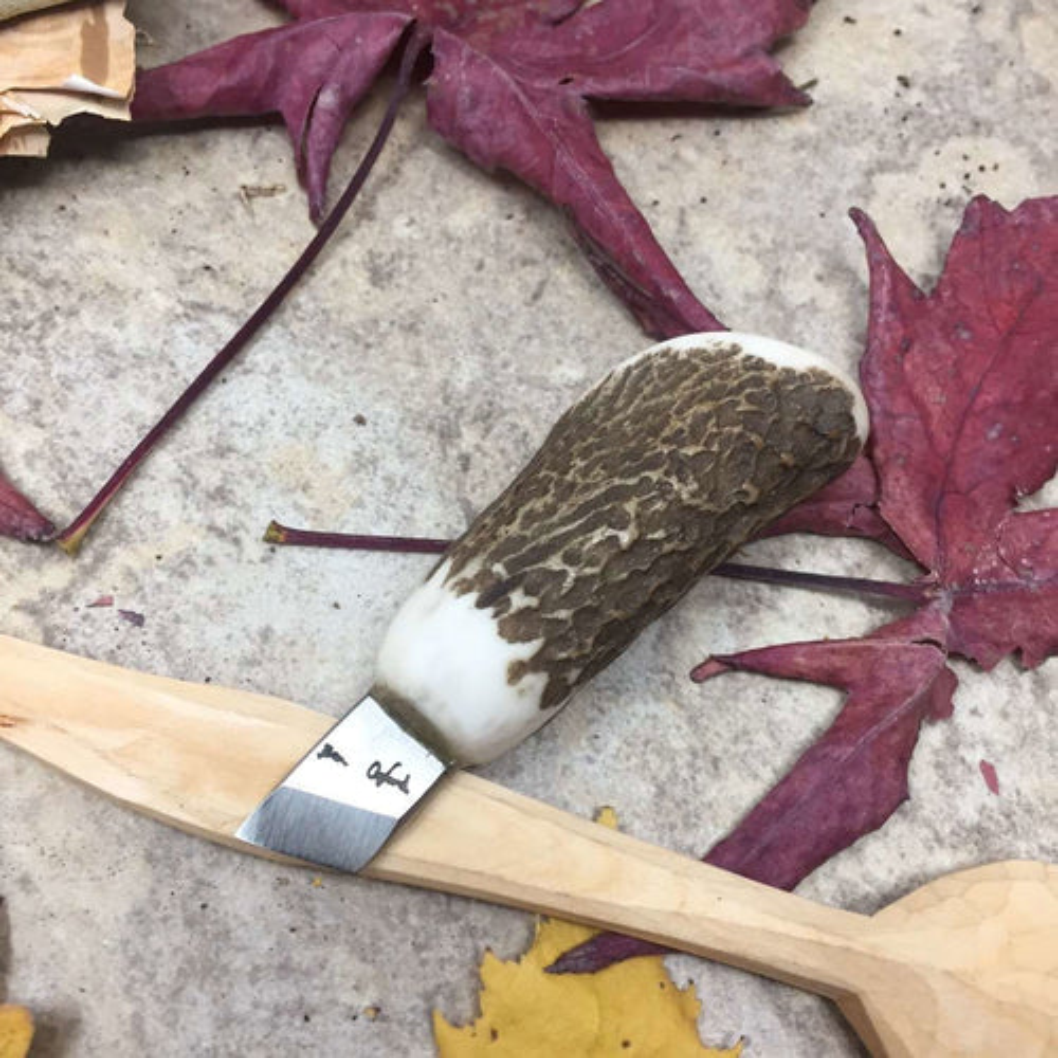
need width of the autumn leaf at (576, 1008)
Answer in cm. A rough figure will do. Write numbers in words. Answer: six centimetres
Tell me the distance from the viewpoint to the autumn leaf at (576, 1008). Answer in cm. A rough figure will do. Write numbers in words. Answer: thirty-six centimetres
